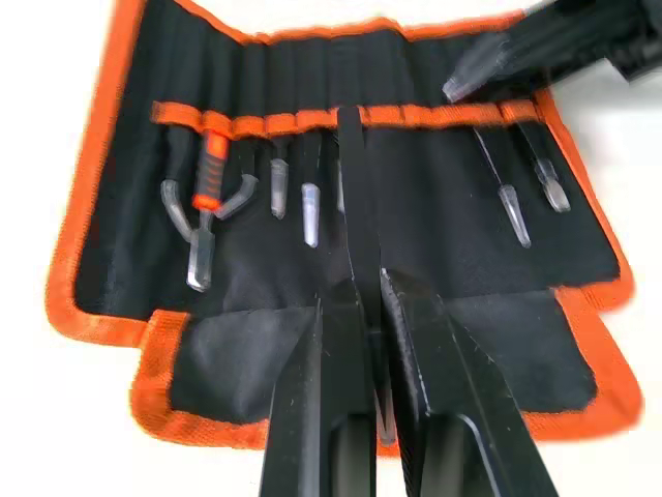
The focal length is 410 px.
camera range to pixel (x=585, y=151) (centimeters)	17
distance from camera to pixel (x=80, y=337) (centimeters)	13
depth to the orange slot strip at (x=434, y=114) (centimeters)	18
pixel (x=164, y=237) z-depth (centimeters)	16
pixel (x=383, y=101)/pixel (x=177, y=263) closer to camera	pixel (x=177, y=263)
